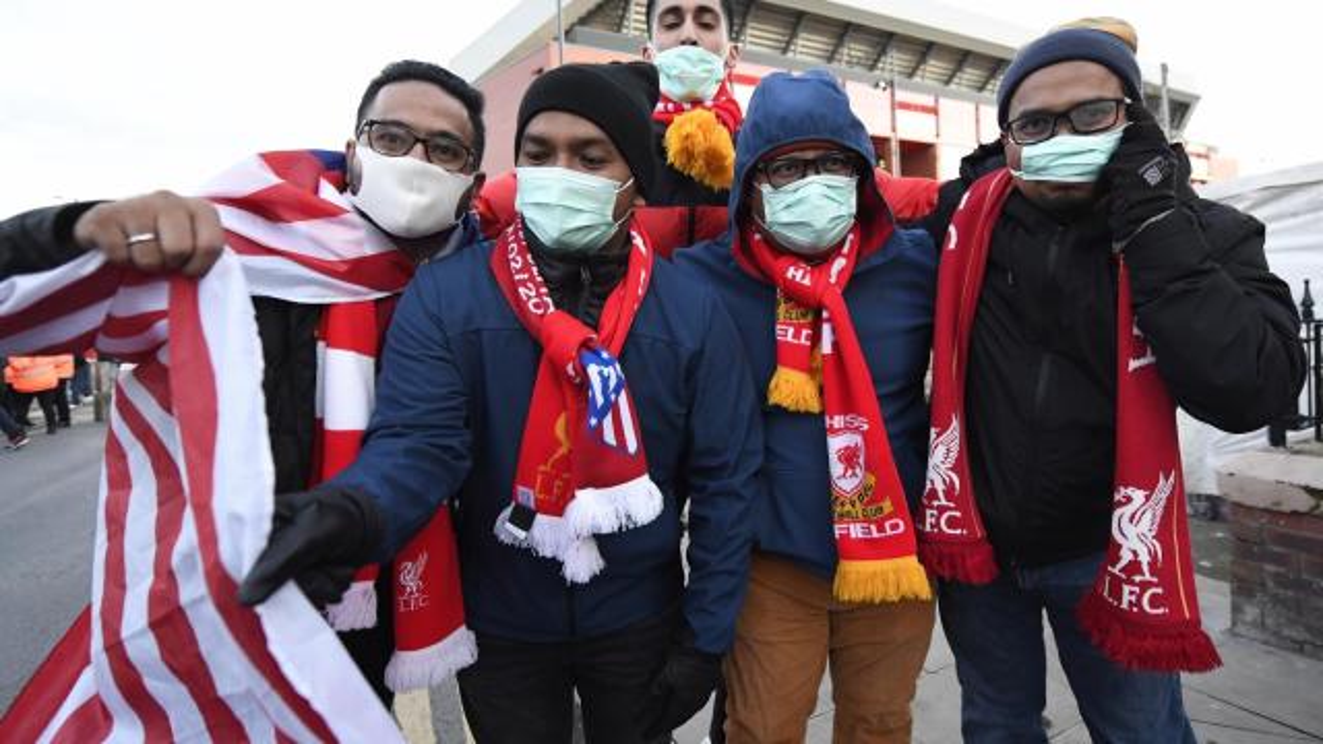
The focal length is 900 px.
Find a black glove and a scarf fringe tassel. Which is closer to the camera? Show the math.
Black glove: at (315, 544), depth ~ 86.9 cm
Scarf fringe tassel: at (1146, 641), depth ~ 118.8 cm
Compare the depths: 86.9 < 118.8
Closer: black glove
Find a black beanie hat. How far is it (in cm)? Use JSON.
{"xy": [602, 108], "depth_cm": 120.9}
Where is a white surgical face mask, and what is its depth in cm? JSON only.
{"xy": [406, 193], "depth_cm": 127.2}
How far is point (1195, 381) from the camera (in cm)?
112.1
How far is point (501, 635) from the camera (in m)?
1.205
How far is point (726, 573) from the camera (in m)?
1.206
